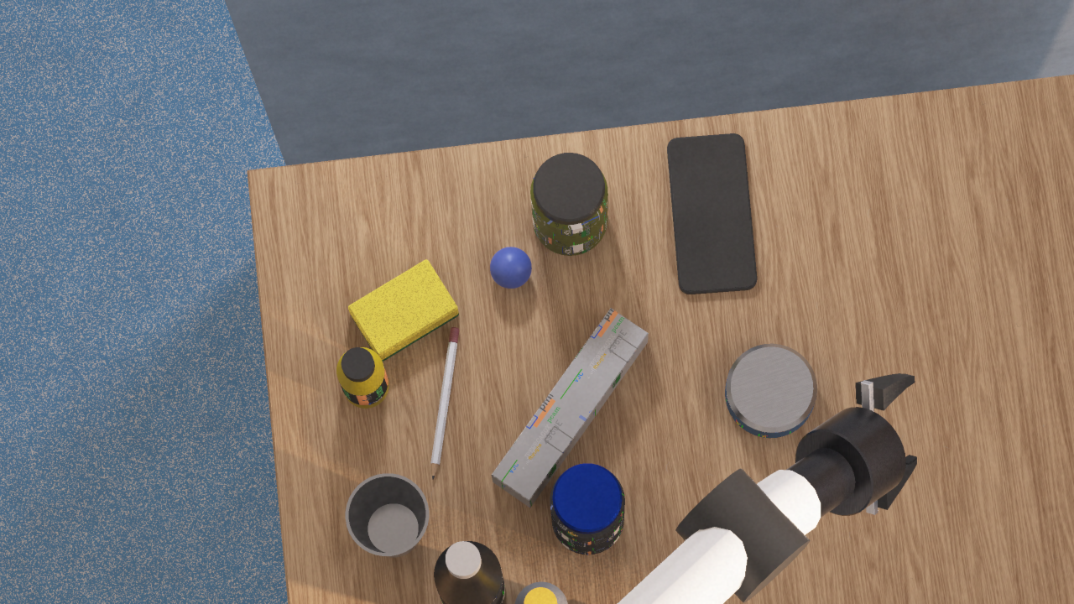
How far away from the viewer does point (x=423, y=308) sit? (in metres) Roughly is fine.
=> 2.7m
Estimate how far the jar at (x=587, y=508) lies from the ball at (x=510, y=268) in the physical scene. (in metres) Roughly is fine.
=> 0.3m
Checking: how far is point (x=16, y=441) from the bottle at (x=362, y=377)? (in metres) Roughly is fine.
=> 1.1m
How far into the scene is point (x=16, y=441), counting from the camera? (in metres) Roughly is fine.
=> 3.7m
Estimate depth: the bottle at (x=362, y=377). (in metres) Roughly is fine.
=> 2.7m
Checking: how far is the ball at (x=510, y=268) from my camera right now? (in metres) Roughly is fine.
=> 2.7m
